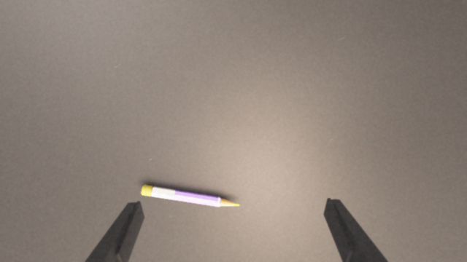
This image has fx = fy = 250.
Check the distance from my fingertips to the pencil.

12.9 cm

Sideways adjustment for the spot at x=44, y=118?

15.4 cm left

Measure the sideways offset of the spot at x=123, y=124 from the jaws.

9.1 cm left

Measure the sideways offset of the spot at x=47, y=233 from the jaws.

20.6 cm left

Project the fingertip-to-spot at x=47, y=233 vector onto the approach axis: how long is it?

9.5 cm

Along the approach axis, how far is the spot at x=44, y=118 ahead of the jaws?

9.5 cm

